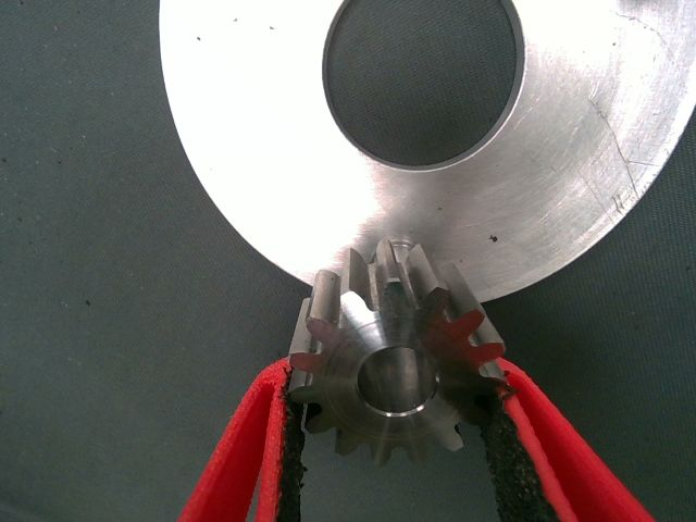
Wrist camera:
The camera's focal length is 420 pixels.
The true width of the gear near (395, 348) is 4.1 centimeters.
